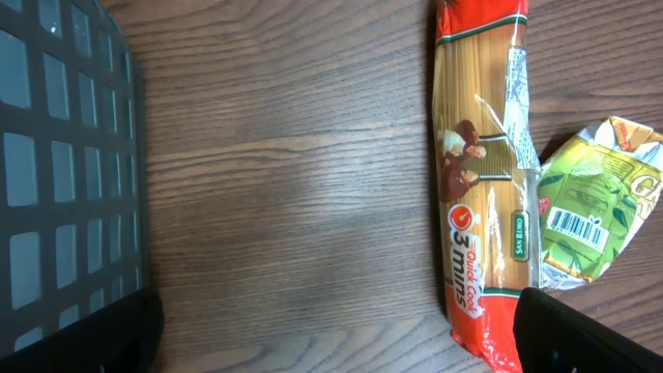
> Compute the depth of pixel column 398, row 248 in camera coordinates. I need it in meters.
0.271 meters
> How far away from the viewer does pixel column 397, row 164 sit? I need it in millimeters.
270 millimeters
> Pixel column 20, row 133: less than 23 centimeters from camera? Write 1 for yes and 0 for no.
1
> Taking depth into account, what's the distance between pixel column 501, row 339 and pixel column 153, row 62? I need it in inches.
12.6 inches
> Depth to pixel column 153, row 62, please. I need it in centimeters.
25.9 centimeters
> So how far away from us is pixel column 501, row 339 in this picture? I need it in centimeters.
21.6 centimeters
